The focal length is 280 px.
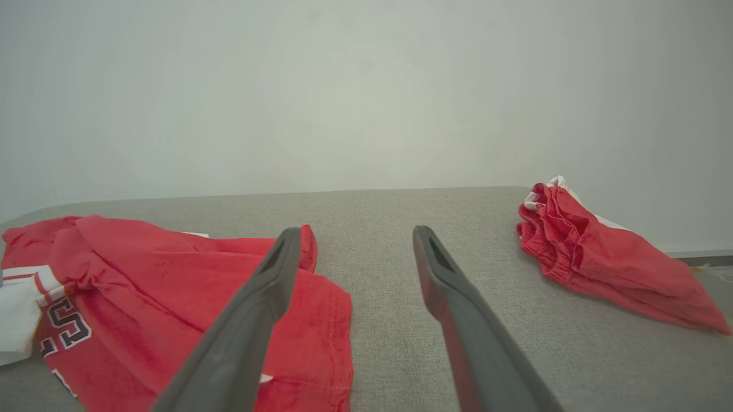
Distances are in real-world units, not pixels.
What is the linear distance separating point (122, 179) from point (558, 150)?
3.428 ft

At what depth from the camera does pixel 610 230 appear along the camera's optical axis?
322mm

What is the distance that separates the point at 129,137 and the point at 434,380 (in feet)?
2.641

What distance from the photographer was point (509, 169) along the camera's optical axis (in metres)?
0.652

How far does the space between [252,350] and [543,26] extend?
2.386 feet

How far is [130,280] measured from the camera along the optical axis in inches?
8.72

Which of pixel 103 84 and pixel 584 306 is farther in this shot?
pixel 103 84

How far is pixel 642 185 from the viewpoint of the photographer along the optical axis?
2.160ft

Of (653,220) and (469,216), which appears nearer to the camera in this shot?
(469,216)

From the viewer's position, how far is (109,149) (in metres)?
0.643

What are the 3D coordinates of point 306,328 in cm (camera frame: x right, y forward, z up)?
(-4.8, 21.9, -8.0)

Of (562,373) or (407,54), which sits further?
(407,54)

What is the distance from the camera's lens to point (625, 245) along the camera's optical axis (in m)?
0.306

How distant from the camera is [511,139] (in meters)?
0.622

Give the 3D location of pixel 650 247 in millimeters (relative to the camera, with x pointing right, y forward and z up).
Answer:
(325, 306, -24)

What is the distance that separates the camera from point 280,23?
536 millimetres

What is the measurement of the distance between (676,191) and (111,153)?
1.387 metres
